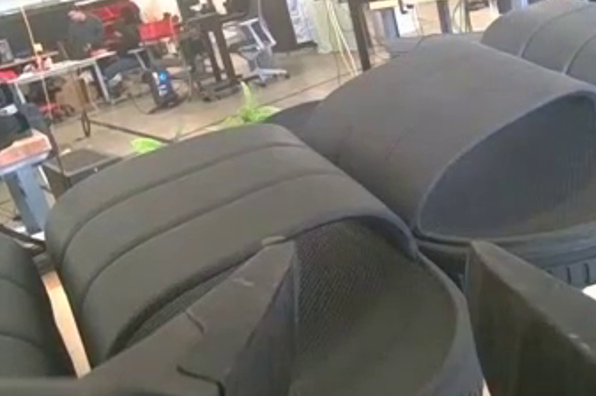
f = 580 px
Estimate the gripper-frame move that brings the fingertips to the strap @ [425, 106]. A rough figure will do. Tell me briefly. 25 mm right, 10 mm up and 106 mm forward.
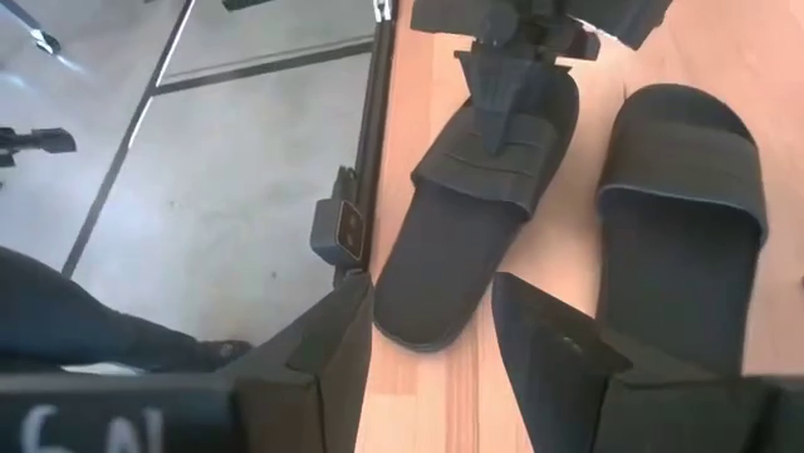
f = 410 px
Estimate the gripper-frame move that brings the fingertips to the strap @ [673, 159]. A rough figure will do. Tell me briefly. 175 mm right, 2 mm up and 177 mm forward.
